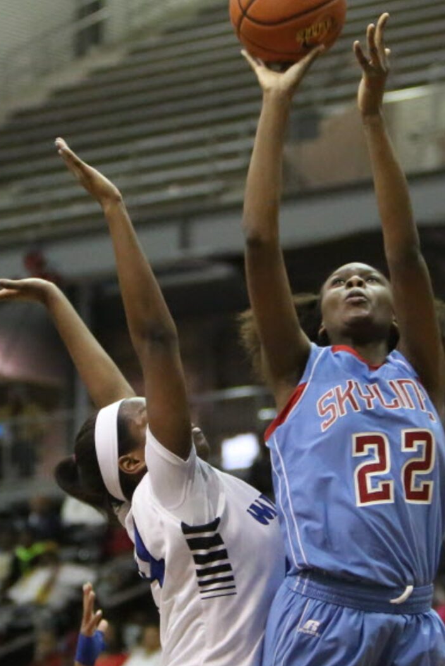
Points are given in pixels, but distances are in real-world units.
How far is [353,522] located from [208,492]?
0.36 m

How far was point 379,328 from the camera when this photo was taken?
12.6 feet

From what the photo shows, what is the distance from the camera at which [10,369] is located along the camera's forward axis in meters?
22.5

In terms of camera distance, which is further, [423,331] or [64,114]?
[64,114]

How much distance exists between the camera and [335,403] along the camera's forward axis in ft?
12.0

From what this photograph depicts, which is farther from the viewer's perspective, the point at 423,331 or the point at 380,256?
the point at 380,256

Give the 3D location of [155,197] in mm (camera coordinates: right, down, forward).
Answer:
(-686, -1386, 17915)

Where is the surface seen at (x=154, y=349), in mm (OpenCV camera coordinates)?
(-143, 34, 3651)

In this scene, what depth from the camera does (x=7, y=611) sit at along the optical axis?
51.3 feet

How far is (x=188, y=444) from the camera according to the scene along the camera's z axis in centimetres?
365

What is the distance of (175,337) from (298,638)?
0.69 meters

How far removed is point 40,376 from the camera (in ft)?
74.1

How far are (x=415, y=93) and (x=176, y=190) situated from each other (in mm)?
3834

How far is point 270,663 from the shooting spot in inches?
140

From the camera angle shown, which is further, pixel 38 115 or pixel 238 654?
pixel 38 115

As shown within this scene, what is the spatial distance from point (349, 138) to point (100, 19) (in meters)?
11.1

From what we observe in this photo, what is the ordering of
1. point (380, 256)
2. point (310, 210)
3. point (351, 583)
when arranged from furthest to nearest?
1. point (380, 256)
2. point (310, 210)
3. point (351, 583)

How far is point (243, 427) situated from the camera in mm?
18060

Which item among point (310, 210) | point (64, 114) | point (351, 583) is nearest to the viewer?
point (351, 583)

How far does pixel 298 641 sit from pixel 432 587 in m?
0.34

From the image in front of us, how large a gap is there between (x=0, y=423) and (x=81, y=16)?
26.9 feet

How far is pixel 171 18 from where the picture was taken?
83.9ft

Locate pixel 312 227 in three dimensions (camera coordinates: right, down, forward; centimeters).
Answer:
(81, -95, 1573)
